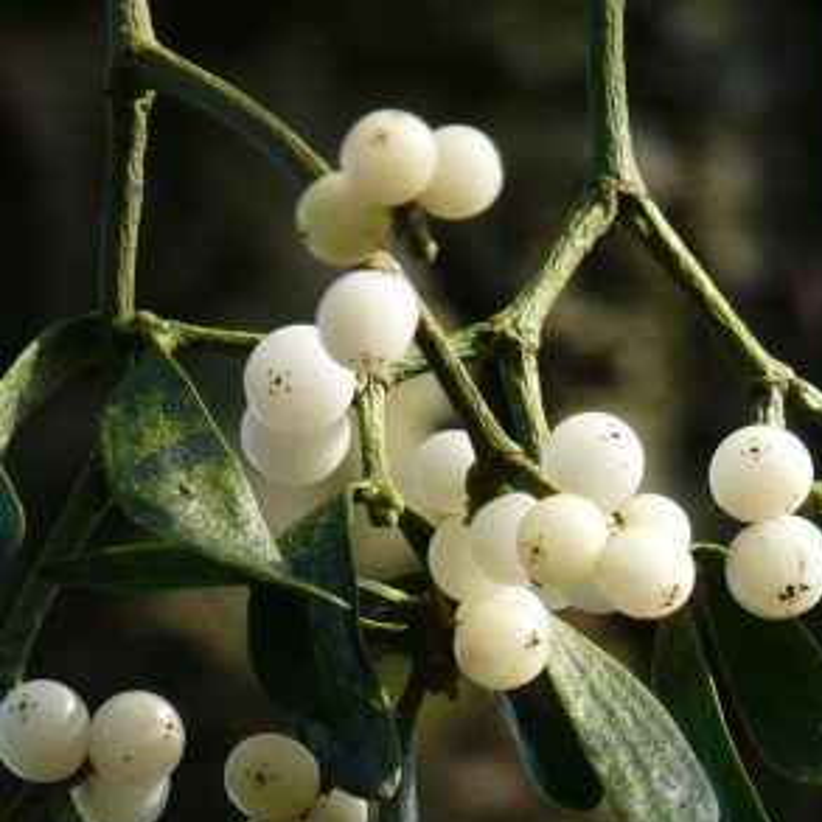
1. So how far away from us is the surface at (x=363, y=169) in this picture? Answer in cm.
29 cm
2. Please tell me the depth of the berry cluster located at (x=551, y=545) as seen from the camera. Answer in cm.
30 cm
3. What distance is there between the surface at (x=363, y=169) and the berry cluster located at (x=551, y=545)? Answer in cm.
3 cm
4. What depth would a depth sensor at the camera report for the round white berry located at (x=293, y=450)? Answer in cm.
32 cm
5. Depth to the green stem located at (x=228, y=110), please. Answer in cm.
30 cm
